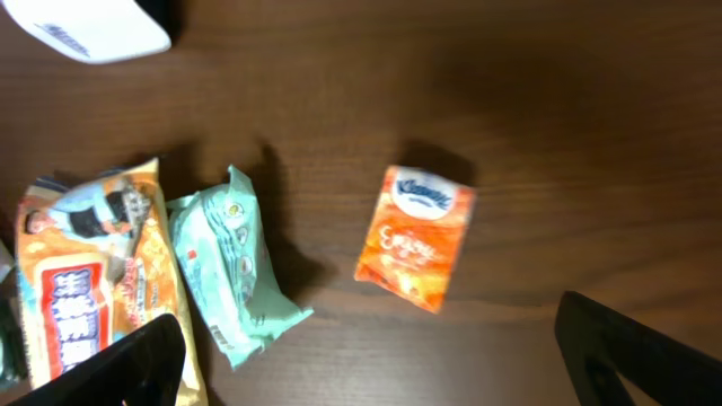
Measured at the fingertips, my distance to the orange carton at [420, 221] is 12.0 centimeters.
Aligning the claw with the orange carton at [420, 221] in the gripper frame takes 3.5 centimeters right and 2.5 centimeters down.
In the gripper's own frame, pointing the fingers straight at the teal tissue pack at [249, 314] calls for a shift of 6.2 centimeters left and 7.4 centimeters down.
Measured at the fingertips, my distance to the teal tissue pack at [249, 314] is 13.2 centimeters.
